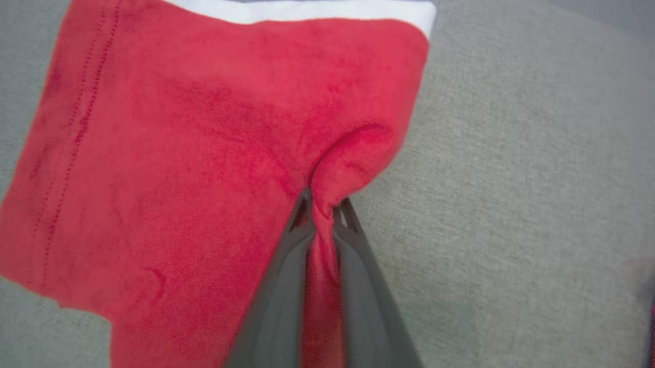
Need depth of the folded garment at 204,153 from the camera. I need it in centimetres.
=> 14.0 cm
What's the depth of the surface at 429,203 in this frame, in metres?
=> 0.136 m
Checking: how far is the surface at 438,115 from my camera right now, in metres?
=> 0.149 m
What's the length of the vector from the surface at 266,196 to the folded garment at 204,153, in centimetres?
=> 4.6 cm
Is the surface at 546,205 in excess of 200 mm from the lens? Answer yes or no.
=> no
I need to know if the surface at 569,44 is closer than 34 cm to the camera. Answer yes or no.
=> yes
